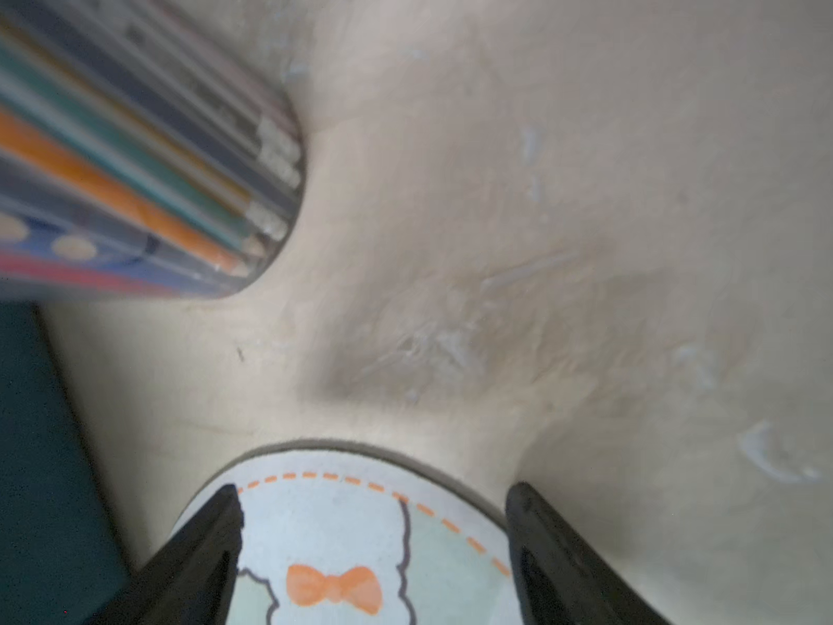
[request] Horizontal alignment with the orange bow at (x=335, y=589) requires moving which way, left or right?
[reply] left
[request] in my own camera frame should I move up or down so I'm pointing straight at the orange bow at (x=335, y=589)
[reply] down
[request] What's the distance to the orange bow at (x=335, y=589) from the camera position in cm? Leave out the unit.
[reply] 11.2
